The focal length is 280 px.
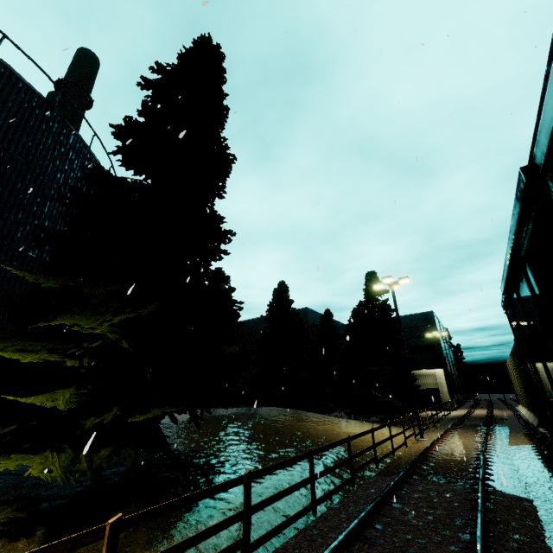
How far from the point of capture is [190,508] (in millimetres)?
5859

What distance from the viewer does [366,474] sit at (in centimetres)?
989

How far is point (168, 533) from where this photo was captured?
4977 millimetres

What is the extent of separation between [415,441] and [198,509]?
15.2 metres

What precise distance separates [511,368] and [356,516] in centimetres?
1314

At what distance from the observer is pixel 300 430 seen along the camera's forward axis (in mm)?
15219

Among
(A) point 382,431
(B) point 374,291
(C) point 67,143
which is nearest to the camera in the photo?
(C) point 67,143

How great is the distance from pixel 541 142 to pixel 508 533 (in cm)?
731

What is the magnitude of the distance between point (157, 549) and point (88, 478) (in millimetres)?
1793

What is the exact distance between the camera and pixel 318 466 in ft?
31.1

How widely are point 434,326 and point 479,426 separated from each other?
29037 mm

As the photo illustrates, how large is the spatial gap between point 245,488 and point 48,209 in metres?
11.9

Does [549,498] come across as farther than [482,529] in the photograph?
Yes

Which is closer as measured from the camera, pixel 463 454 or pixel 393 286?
pixel 463 454

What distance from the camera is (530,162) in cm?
293

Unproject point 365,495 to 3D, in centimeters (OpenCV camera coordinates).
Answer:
(250, 612, 772)

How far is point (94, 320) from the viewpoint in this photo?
6820 mm

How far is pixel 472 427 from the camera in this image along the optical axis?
20484 millimetres

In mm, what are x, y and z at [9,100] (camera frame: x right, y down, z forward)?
(-9355, -6151, 9672)

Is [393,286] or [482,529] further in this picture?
[393,286]

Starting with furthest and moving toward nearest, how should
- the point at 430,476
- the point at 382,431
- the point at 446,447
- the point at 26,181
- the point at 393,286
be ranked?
the point at 393,286 > the point at 382,431 > the point at 446,447 > the point at 26,181 > the point at 430,476

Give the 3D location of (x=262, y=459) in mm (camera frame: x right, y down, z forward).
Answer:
(-491, 6294, 9523)

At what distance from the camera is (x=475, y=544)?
4.70 meters
